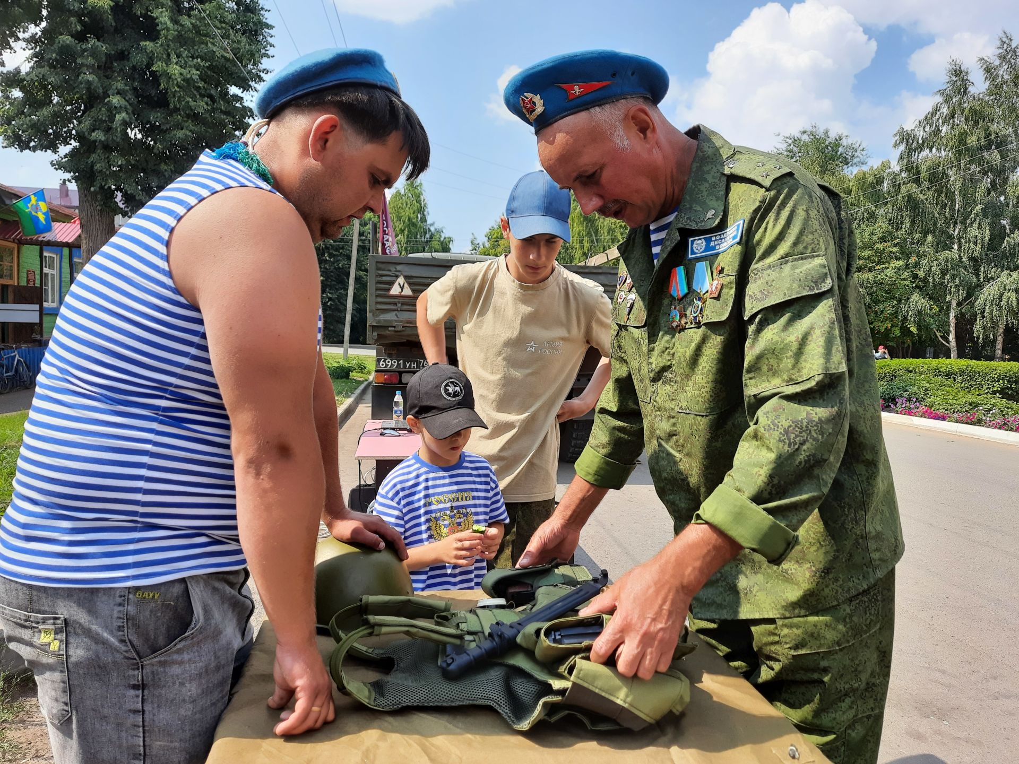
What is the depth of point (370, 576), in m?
1.786
